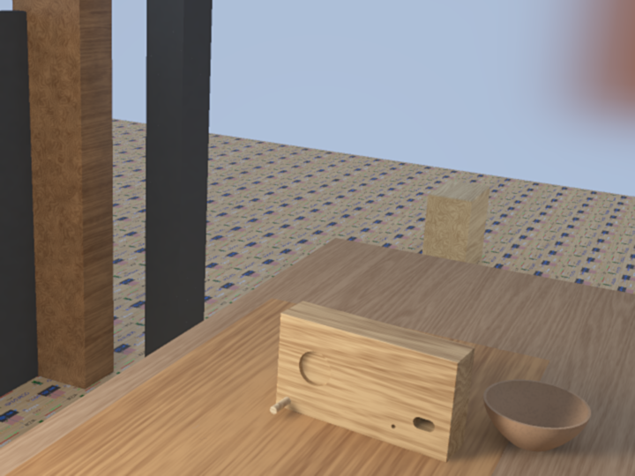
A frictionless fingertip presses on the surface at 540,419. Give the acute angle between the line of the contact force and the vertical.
about 44 deg
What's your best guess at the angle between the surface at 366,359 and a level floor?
about 90 deg
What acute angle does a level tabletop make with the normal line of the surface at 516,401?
about 36 deg
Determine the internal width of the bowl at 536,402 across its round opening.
about 9.3 centimeters
